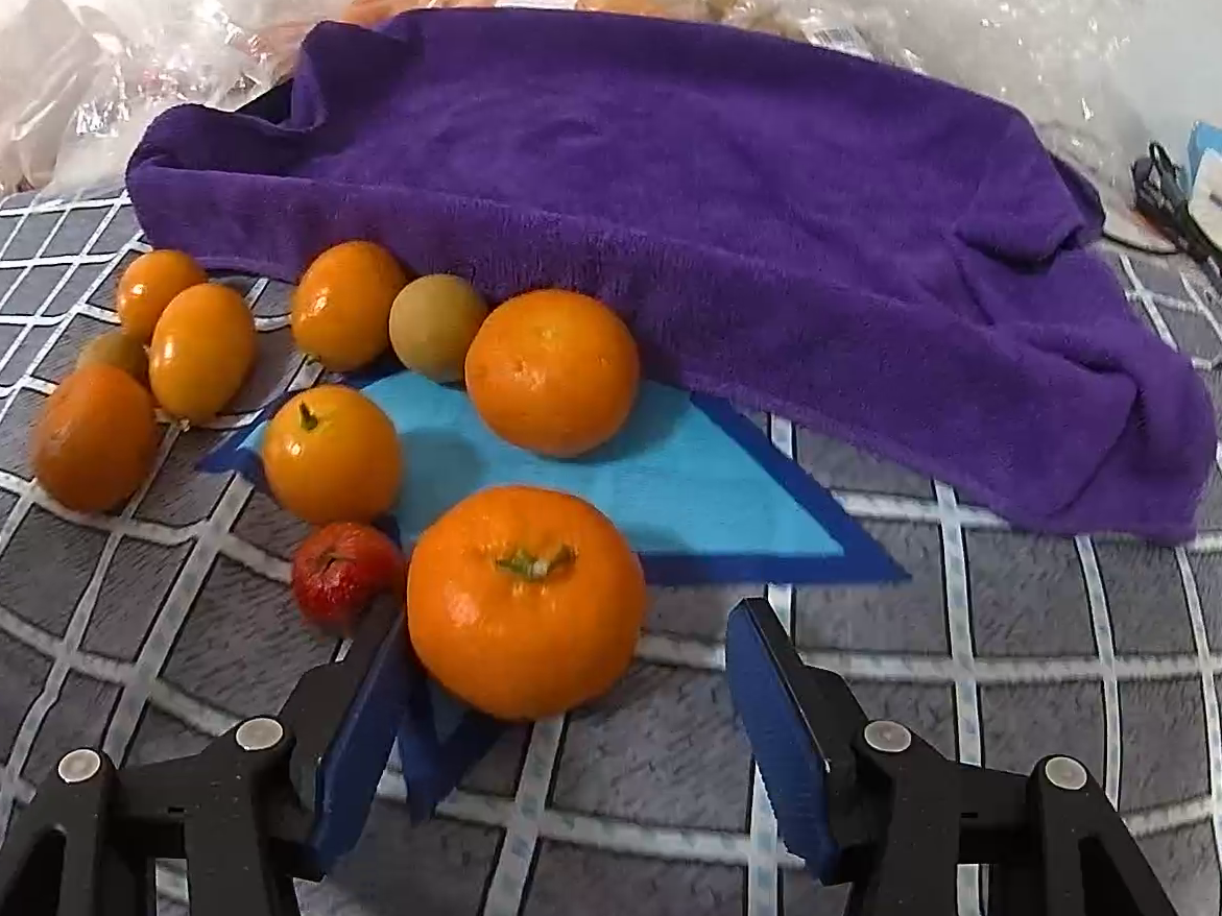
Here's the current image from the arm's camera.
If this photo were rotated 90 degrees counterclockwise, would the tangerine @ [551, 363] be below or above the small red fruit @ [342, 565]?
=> Above.
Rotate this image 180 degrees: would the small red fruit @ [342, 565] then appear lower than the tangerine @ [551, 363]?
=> No.
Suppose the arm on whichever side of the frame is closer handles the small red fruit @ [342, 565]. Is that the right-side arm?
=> No.
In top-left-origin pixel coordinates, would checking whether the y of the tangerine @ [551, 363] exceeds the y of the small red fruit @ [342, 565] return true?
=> No.
